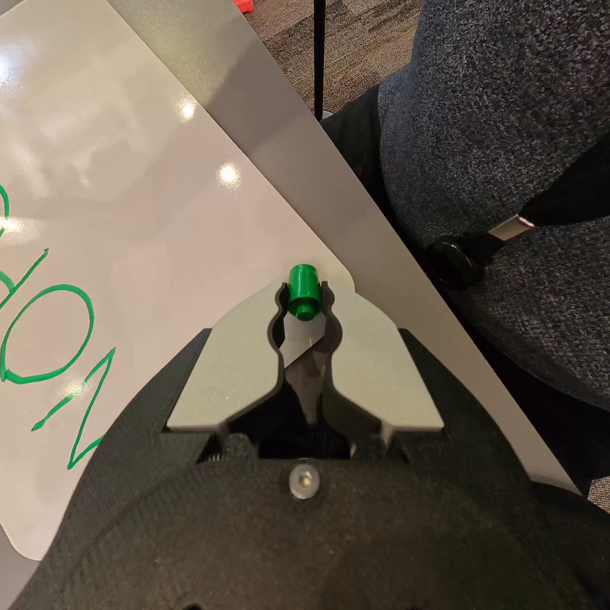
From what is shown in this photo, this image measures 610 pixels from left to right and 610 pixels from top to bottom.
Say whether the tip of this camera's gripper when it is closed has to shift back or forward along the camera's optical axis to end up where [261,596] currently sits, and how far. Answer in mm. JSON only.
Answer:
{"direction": "back", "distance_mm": 106}

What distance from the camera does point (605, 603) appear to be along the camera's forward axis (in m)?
0.10

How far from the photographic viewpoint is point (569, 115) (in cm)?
8.4

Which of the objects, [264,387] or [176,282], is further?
[176,282]

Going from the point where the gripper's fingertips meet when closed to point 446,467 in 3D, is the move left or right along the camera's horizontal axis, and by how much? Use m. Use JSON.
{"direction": "right", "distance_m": 0.030}

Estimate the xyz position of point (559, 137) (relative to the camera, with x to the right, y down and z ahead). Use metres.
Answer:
(0.087, -0.057, 0.088)

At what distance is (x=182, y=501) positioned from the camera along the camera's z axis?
46mm

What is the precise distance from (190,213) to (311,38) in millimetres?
1409

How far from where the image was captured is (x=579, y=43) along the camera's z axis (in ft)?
0.25

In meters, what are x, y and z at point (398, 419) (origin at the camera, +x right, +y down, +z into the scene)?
(0.023, 0.029, 0.064)

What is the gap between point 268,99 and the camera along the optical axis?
168mm

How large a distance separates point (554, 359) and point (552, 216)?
0.08 m

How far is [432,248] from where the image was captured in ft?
0.49

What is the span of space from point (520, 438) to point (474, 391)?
0.103 ft

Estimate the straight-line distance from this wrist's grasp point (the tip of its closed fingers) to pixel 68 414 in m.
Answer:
0.15

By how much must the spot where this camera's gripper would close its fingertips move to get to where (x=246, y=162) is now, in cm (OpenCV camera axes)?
(-3.7, -7.9, 1.8)

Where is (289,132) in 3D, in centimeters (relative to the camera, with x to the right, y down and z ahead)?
(-1.0, -11.1, 16.4)

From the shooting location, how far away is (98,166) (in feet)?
0.54

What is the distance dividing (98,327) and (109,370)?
26mm

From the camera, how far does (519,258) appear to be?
0.12m

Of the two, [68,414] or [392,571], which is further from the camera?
[68,414]

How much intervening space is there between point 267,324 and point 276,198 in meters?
0.10

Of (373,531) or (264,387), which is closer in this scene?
(373,531)

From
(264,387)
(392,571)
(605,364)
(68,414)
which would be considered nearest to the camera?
(392,571)

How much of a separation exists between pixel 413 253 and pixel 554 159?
9.3 centimetres

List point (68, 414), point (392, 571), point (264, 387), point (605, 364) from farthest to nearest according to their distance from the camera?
point (68, 414), point (605, 364), point (264, 387), point (392, 571)

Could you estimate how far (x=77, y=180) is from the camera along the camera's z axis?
16.4cm
